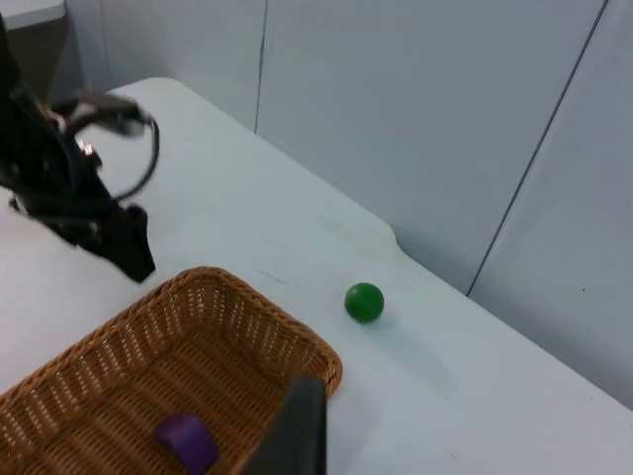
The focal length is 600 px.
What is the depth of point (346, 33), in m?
0.732
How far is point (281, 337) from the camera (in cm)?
59.3
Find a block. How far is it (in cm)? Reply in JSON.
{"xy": [186, 440], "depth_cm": 51.4}
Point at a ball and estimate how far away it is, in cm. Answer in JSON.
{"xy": [363, 302], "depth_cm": 66.8}
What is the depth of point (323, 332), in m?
0.666
